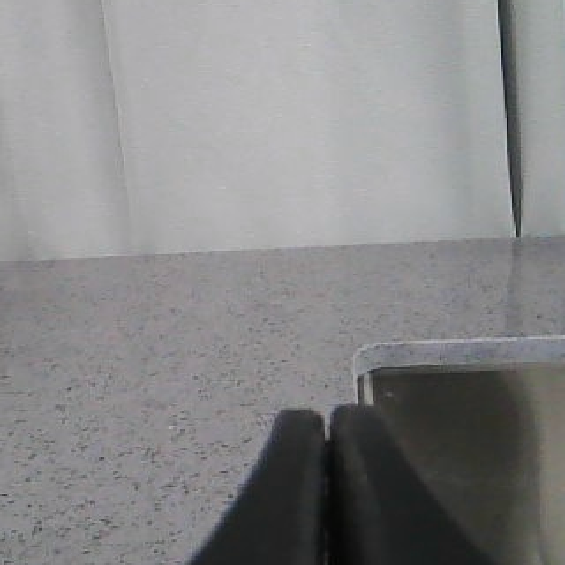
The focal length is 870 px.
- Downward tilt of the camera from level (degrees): 21
